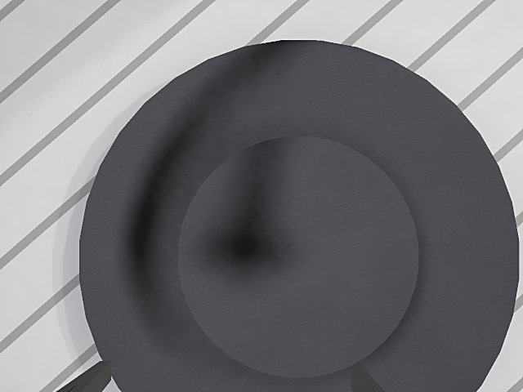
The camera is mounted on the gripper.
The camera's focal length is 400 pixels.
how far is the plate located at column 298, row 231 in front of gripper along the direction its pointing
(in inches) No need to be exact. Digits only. 4
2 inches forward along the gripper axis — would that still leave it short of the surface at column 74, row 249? Yes
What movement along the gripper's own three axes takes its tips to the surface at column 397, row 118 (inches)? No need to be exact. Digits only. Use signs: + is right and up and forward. [+3, +4, +4]
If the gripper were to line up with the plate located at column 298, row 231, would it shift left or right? right
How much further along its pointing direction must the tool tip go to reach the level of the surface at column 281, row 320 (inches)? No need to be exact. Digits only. 4
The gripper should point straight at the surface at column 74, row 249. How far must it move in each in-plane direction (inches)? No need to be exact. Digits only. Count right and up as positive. [-4, +1]
